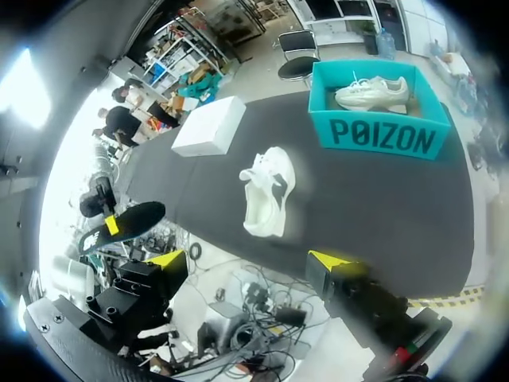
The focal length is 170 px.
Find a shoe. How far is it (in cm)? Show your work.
Position in the image: (271, 175)
Edges: (245, 194), (291, 190)
Size in the image = √((291 − 245)² + (194 − 190)²) = 46 px
Physical size ≈ 13.6 cm
Depth = focal length × physical size ÷ size in the image = 170 × 13.6 ÷ 46 = 50.3 cm
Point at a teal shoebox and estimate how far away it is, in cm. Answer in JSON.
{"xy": [378, 131], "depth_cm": 30.7}
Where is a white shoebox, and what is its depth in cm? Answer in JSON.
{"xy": [207, 131], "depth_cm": 69.9}
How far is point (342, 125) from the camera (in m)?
0.36
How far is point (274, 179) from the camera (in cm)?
46.1
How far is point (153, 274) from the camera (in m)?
0.06
